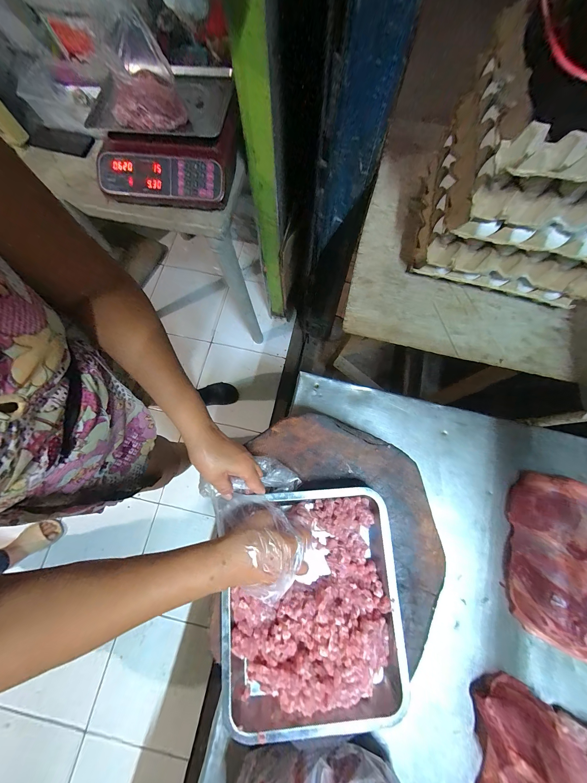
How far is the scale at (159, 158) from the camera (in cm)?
64.9
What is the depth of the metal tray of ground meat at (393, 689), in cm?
37.4
